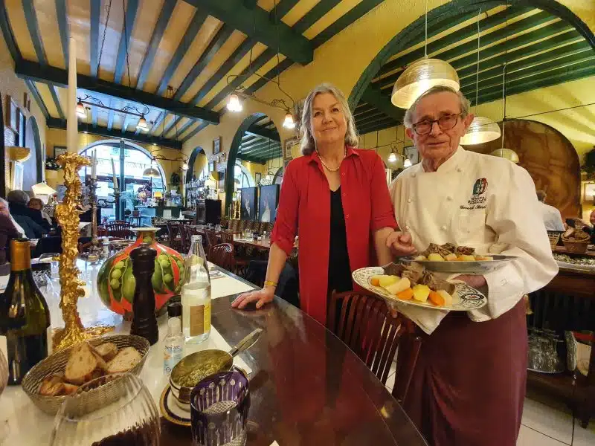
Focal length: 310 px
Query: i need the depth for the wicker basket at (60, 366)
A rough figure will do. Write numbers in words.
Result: five hundred sixty millimetres
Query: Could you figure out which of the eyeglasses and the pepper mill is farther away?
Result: the eyeglasses
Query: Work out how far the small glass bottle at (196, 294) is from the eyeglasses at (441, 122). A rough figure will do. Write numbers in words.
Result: eight hundred eighty-five millimetres
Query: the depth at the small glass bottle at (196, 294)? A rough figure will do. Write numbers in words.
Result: seven hundred forty-six millimetres
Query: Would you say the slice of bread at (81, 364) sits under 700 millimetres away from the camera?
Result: yes
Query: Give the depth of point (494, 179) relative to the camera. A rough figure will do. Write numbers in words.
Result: nine hundred twelve millimetres
